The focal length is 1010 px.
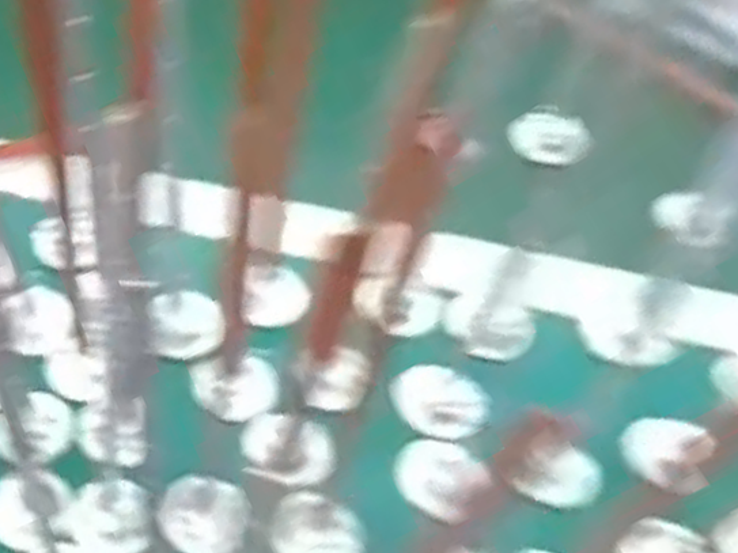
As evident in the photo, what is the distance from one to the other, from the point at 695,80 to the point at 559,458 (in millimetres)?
327

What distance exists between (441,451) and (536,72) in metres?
0.351

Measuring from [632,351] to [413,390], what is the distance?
127 millimetres

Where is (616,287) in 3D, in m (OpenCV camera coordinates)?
(0.133, 0.004, 0.608)

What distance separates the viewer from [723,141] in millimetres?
729

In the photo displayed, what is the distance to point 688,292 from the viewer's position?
0.613 metres

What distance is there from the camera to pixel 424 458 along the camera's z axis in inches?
20.98

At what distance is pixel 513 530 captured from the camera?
52.8cm

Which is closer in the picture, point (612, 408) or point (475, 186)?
point (612, 408)

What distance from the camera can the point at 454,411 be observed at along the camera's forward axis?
1.783 feet

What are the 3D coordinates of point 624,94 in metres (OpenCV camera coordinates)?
(0.175, -0.130, 0.760)

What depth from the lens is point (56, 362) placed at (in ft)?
1.699

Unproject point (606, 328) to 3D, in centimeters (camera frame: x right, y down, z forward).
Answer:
(12.5, 2.7, 59.5)

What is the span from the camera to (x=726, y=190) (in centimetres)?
72.1

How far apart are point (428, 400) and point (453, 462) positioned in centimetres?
3.3

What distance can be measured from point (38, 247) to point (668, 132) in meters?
0.445

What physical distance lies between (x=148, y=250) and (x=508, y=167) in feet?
1.124

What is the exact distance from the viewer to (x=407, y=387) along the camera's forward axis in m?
0.546

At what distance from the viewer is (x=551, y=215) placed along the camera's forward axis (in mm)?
790

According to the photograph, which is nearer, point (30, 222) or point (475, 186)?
point (30, 222)
